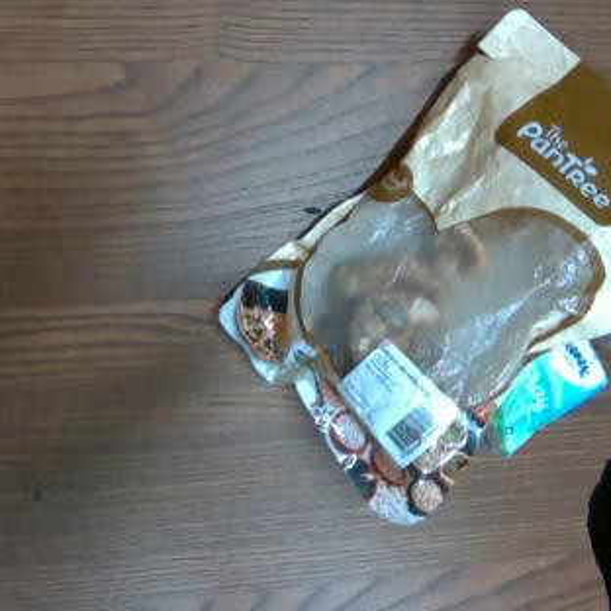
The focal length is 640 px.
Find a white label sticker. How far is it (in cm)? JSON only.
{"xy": [396, 402], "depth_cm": 29.3}
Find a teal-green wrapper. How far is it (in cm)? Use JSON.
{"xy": [559, 382], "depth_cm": 33.3}
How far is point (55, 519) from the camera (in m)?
0.33
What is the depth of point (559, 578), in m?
0.37
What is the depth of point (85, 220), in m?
0.32
